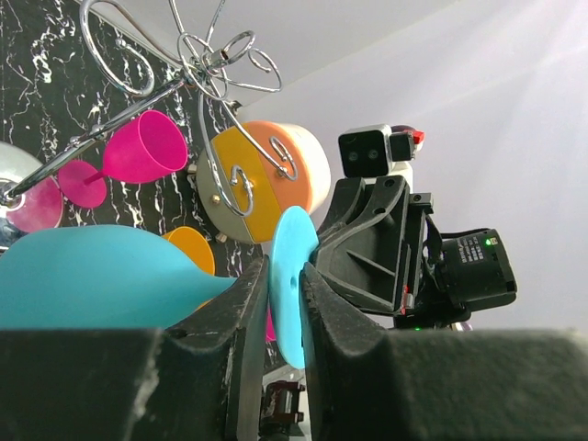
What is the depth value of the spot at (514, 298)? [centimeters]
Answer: 30.2 cm
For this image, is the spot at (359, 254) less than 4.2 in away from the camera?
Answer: Nope
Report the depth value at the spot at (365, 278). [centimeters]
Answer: 23.0 cm
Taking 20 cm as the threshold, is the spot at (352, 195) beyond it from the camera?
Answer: Yep
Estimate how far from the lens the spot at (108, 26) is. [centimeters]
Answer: 67.5 cm
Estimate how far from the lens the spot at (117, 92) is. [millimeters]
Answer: 640 mm
